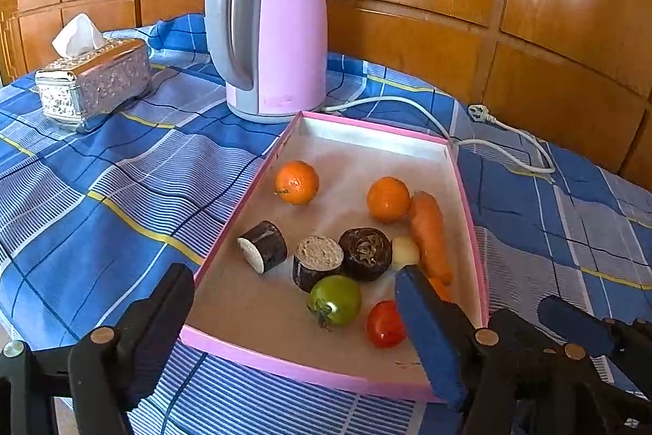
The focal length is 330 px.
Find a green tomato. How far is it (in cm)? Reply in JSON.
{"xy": [336, 299], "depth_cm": 18.7}
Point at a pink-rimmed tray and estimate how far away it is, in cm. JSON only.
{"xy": [297, 370], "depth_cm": 15.2}
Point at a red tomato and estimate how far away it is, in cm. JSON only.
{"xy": [384, 324], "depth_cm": 17.9}
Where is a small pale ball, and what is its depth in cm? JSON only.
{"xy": [405, 251], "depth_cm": 22.9}
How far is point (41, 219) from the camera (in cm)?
25.6
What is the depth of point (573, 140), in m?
0.455
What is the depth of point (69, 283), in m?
0.204
